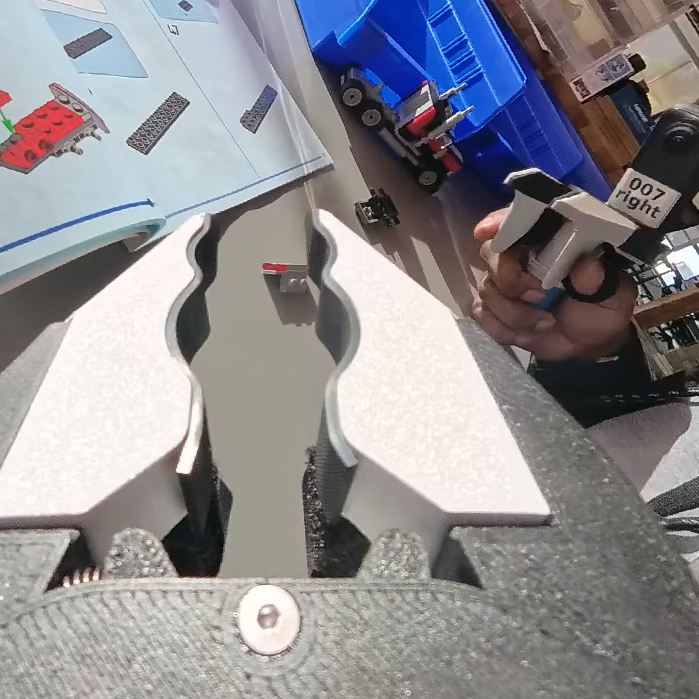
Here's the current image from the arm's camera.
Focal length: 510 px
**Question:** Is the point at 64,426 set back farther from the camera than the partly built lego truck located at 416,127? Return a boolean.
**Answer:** False

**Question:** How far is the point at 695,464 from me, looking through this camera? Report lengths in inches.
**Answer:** The camera is 13.1 inches from the point at 695,464.

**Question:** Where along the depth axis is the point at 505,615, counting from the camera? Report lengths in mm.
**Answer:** 58 millimeters from the camera.

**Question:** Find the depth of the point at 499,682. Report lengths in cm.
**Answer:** I'd say 5.4 centimeters.

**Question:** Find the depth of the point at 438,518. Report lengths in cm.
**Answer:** Its depth is about 7.0 centimeters.

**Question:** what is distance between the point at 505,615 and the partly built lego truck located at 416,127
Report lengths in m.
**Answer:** Approximately 0.400 meters.

